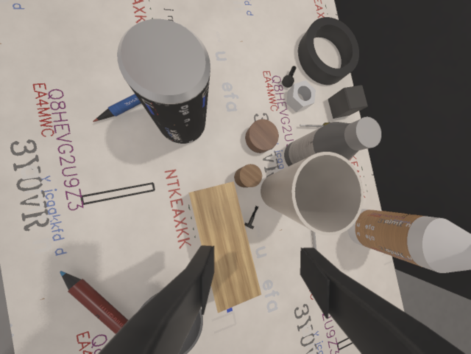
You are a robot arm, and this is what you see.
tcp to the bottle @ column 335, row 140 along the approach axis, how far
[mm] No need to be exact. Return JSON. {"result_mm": 60}
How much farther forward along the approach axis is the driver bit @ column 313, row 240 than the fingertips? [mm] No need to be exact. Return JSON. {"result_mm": 146}
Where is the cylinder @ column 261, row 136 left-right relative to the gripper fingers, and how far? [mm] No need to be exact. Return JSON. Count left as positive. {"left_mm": -19}
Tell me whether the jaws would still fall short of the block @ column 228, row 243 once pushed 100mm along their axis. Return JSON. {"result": false}
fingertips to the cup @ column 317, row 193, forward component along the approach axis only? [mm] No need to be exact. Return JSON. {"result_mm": 97}
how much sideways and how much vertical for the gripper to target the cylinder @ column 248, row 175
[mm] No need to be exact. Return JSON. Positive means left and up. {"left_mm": 1, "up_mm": 60}
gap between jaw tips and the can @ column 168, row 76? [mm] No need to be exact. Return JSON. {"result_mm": 149}
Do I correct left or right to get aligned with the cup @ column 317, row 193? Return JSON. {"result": "right"}
